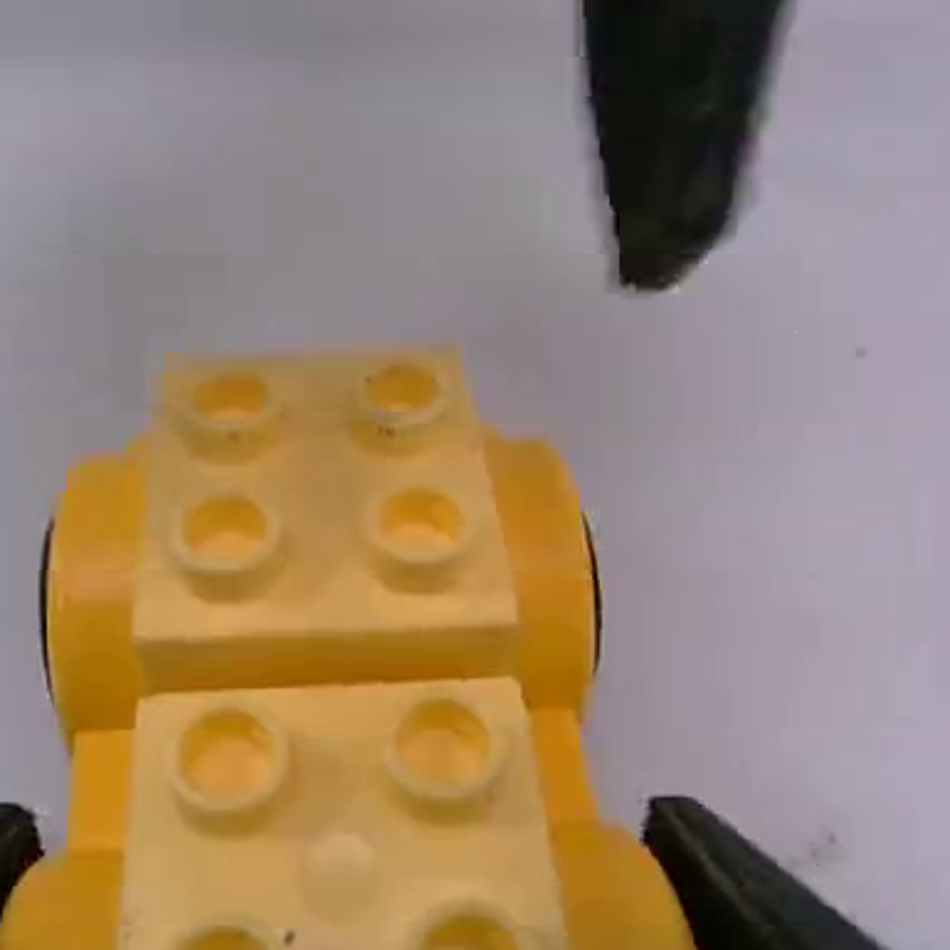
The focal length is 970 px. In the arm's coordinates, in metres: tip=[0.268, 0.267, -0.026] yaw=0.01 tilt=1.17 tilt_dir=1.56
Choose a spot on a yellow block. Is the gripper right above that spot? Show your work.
Yellow block: at (346, 904)
Where the gripper would land: (352, 857)
Gap right in the image ~ -0.001 m
Gap up in the image ~ -0.014 m
Image right, in the arm's axes = (cos(yaw), sin(yaw)) = (cos(0.01), sin(0.01)) = (1.000, 0.010)
Image up, in the arm's axes = (-sin(yaw), cos(yaw)) = (-0.010, 1.000)
Move = gap right * image right + gap up * image up = -0.001 * (1.000, 0.010) + (-0.014) * (-0.010, 1.000) = (-0.001, -0.014) m
New position = tip + move = (0.268, 0.267) + (-0.001, -0.014) = (0.267, 0.253) m
Distance to move = sqrt((-0.001)**2 + (-0.014)**2) = 0.014 m
Lined up (within 0.02 m)? 0.014 < 0.02, so yes
